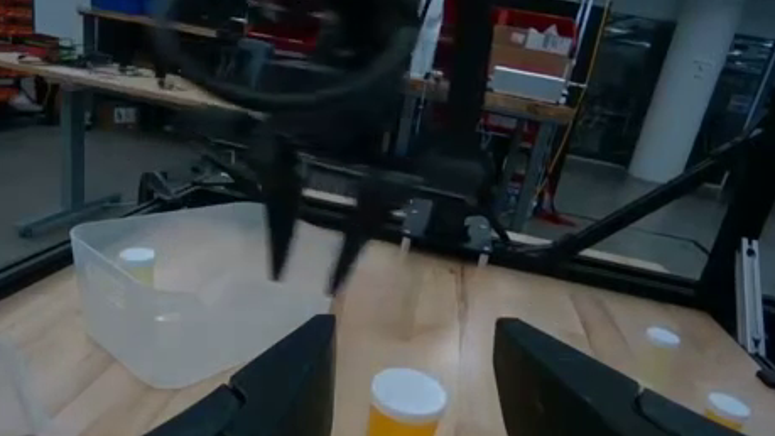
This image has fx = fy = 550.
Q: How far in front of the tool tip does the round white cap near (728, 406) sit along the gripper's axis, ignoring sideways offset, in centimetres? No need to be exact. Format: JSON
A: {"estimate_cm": 23}
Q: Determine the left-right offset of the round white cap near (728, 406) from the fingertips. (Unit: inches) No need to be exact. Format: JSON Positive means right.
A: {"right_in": 10}
